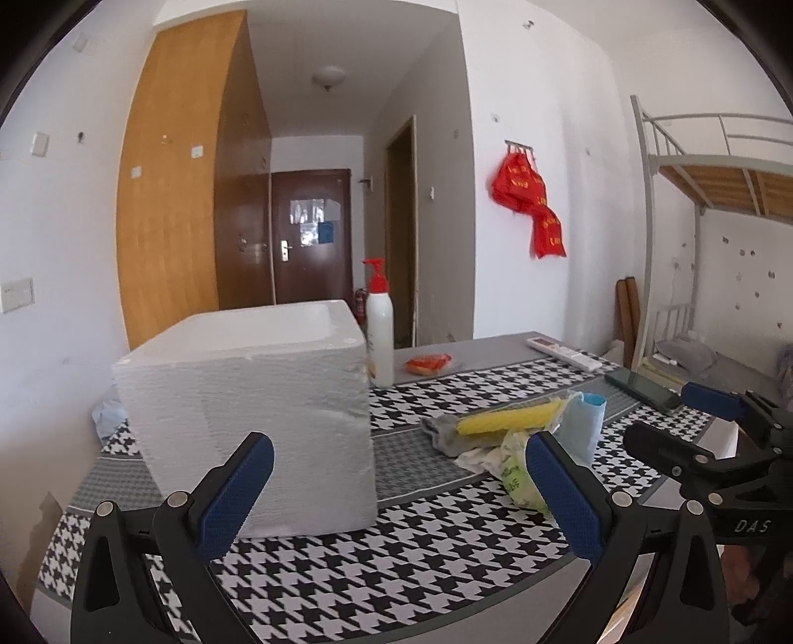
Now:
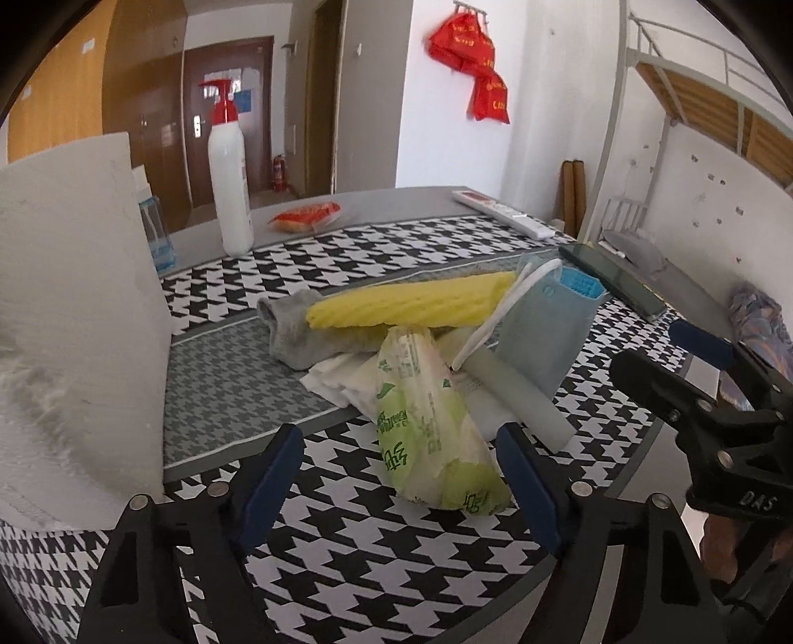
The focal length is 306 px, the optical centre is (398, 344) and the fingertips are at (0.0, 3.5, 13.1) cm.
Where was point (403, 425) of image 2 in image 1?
[516, 471]
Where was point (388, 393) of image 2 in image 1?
[508, 459]
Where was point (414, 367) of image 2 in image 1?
[521, 445]
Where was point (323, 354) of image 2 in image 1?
[466, 448]
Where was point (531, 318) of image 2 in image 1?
[573, 423]
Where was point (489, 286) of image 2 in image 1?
[554, 407]
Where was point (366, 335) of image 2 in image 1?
[491, 437]
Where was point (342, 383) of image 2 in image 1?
[480, 460]
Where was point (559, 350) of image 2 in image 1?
[588, 437]
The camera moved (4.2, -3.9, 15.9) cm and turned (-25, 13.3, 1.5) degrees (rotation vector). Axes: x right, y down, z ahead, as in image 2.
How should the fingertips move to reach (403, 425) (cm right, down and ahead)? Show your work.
Same point in image 1: (516, 471)
Lens distortion: too large to triangulate
Depth by eye ≈ 12.2 cm
Right of the camera = (x - centre x) × depth / focal length = (403 - 398) × 12.2 / 306 = 0.2 cm
Down from the camera = (y - centre y) × depth / focal length = (425 - 344) × 12.2 / 306 = 3.2 cm
From the fingertips = (right, down, depth) - fingertips = (0.2, 3.2, 12.2) - (0.0, 3.5, 13.1) = (0.2, -0.3, -0.9) cm
If I closed now, would that point be between the fingertips? yes
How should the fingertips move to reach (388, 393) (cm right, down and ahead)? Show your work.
Same point in image 1: (508, 459)
Lens distortion: too large to triangulate
Depth by eye ≈ 13.2 cm
Right of the camera = (x - centre x) × depth / focal length = (388 - 398) × 13.2 / 306 = -0.4 cm
Down from the camera = (y - centre y) × depth / focal length = (393 - 344) × 13.2 / 306 = 2.1 cm
From the fingertips = (right, down, depth) - fingertips = (-0.4, 2.1, 13.2) - (0.0, 3.5, 13.1) = (-0.4, -1.4, 0.1) cm
If I closed now, would that point be between the fingertips? maybe
